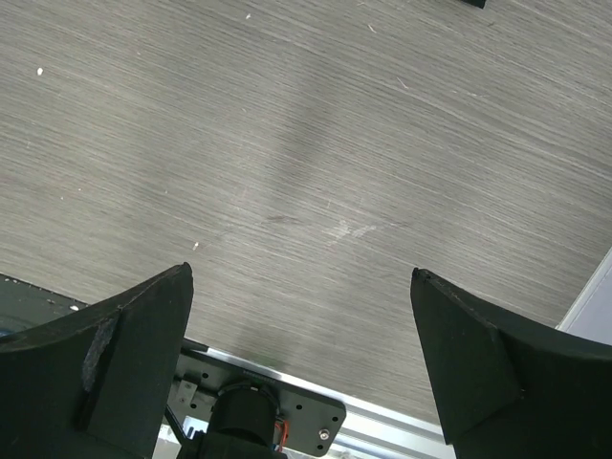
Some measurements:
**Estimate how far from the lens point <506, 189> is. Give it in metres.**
0.326 metres from the camera.

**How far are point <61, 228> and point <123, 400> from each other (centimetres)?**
Close to 30.3 centimetres.

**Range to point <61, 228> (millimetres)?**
I'd estimate 335 millimetres.

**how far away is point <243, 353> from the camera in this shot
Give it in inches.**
Roughly 14.7 inches.

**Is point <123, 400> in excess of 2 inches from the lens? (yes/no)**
yes

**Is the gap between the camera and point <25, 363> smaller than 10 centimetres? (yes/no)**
yes

